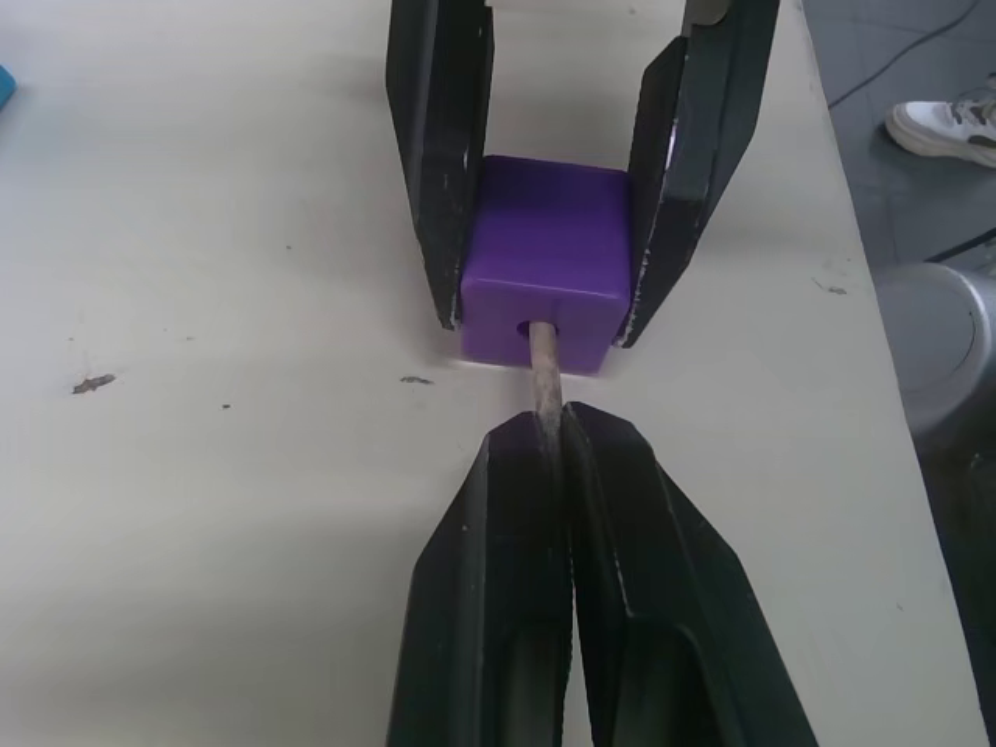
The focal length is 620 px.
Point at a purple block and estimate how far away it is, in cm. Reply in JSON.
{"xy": [548, 260], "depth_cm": 9.9}
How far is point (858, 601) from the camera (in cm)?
10.8
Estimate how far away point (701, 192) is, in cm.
9.4
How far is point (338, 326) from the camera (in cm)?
12.2
